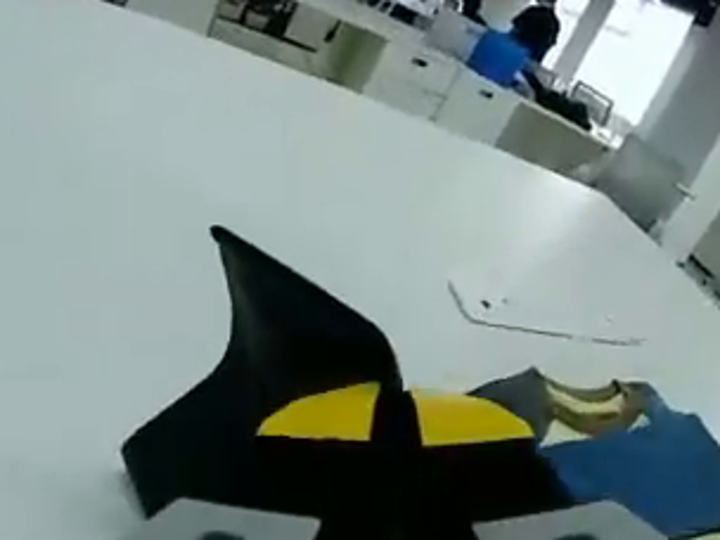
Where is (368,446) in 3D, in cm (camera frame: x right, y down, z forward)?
(0.1, 3.4, 9.2)

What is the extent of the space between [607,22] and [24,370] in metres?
6.845

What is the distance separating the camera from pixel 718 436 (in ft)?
1.407

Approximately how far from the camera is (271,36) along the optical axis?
4.261 meters

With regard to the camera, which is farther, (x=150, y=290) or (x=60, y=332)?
(x=150, y=290)

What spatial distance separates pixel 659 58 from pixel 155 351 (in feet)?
19.936

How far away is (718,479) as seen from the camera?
1.123 ft

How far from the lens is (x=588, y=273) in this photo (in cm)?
65.9

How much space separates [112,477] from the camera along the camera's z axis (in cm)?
19.2

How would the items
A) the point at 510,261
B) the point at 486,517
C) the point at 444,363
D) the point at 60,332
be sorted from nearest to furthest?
the point at 486,517
the point at 60,332
the point at 444,363
the point at 510,261

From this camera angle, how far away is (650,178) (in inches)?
102.00

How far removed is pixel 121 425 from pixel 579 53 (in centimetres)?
670.7

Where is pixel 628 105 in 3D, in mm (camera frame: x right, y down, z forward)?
(3089, -1782, 4896)

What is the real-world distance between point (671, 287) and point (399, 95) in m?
1.732

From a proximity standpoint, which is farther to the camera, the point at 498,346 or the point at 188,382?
the point at 498,346

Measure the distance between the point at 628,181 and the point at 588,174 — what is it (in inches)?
10.19

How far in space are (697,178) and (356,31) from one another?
3.181 metres

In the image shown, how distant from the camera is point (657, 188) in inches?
100.93

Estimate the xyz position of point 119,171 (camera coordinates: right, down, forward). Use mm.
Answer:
(-199, -73, 372)

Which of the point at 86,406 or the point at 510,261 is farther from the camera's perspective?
the point at 510,261

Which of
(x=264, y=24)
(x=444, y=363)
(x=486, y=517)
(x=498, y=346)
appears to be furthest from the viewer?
(x=264, y=24)

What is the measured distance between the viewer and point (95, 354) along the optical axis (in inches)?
9.41

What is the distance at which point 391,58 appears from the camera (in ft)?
6.971
